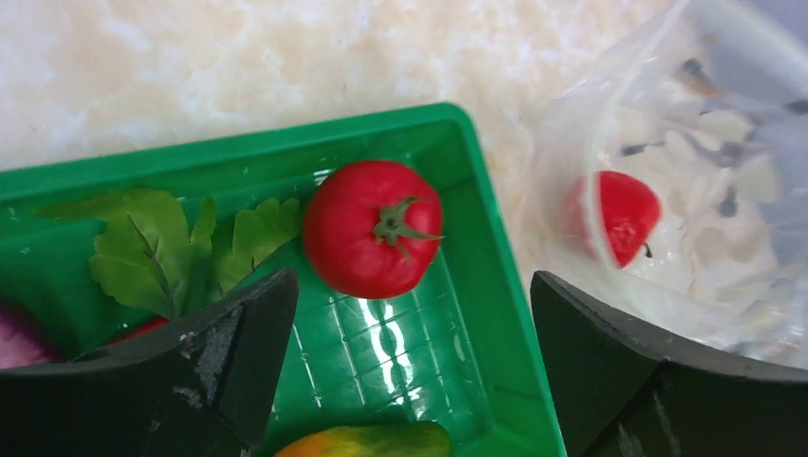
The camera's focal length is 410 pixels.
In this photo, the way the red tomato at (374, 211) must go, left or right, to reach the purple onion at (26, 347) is left.
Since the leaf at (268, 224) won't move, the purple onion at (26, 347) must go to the right in the image to meet it.
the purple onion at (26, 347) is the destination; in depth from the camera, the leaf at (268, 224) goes closer
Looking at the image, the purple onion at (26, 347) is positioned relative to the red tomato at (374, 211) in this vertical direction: down.
